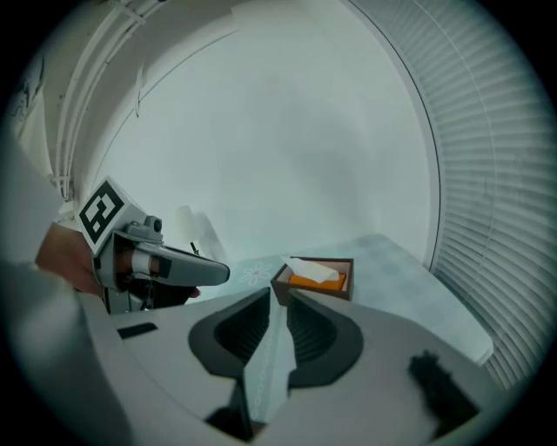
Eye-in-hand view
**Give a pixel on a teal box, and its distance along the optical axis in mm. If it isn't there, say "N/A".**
N/A

